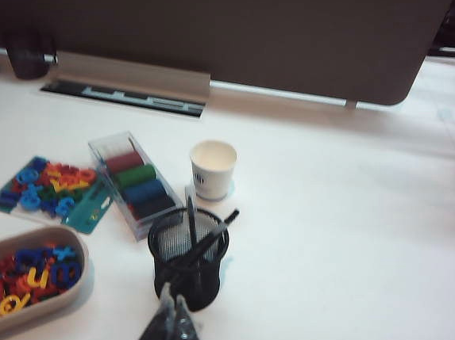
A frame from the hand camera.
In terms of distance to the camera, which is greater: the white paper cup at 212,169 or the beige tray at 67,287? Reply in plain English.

The white paper cup is further away.

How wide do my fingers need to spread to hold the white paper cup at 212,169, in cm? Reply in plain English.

6.1 cm or so.

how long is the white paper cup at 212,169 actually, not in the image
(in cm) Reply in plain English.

Approximately 9.5 cm.

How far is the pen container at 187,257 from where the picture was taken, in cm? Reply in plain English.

That's 42.2 cm.

